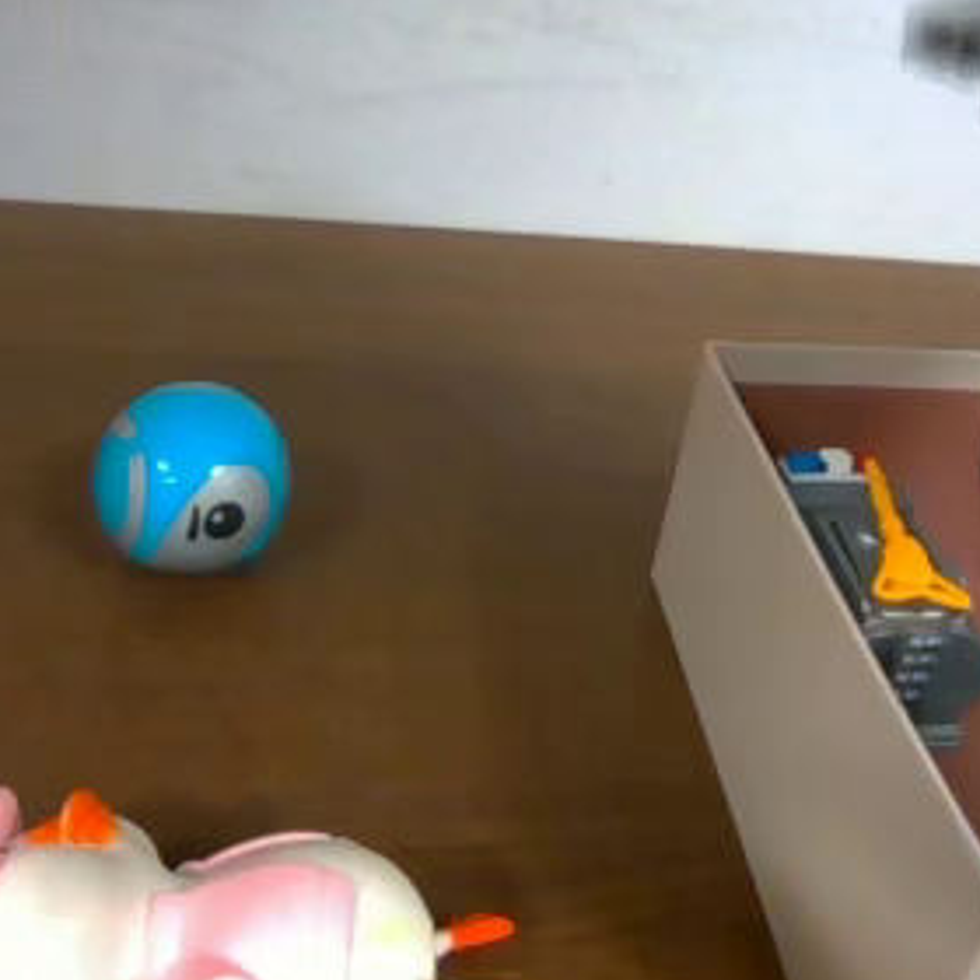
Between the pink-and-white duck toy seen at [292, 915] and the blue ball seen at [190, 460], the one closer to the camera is the pink-and-white duck toy.
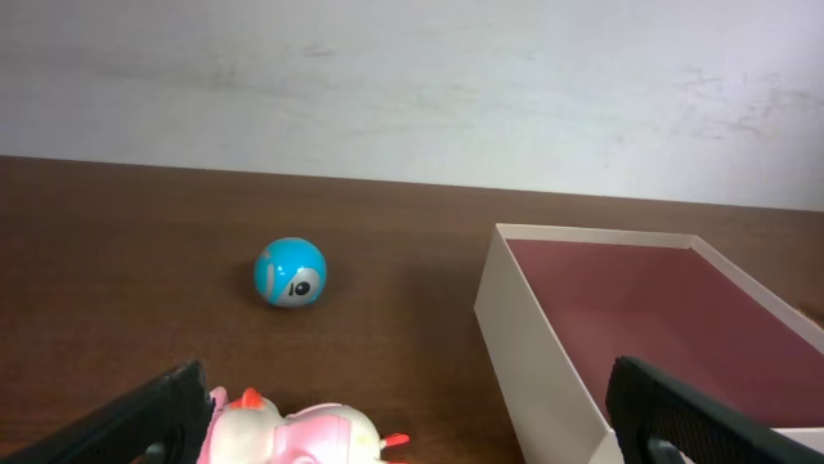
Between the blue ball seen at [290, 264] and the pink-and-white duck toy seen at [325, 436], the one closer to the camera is the pink-and-white duck toy.
